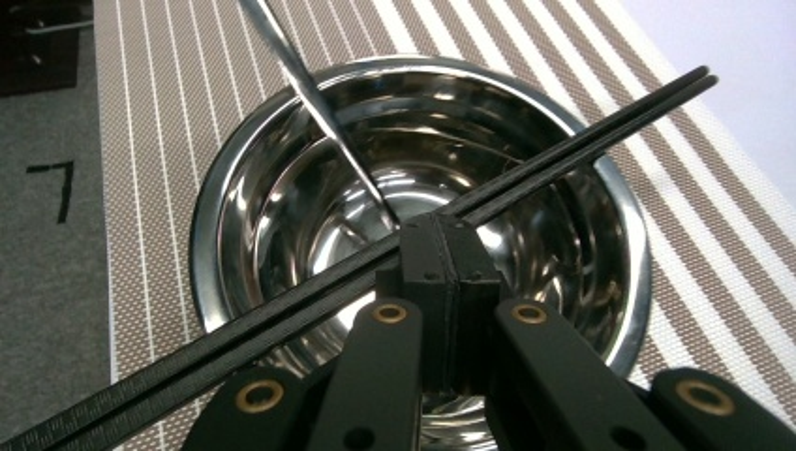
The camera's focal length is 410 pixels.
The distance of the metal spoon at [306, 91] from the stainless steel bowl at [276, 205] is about 42 millimetres.
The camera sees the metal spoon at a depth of 140 millimetres.
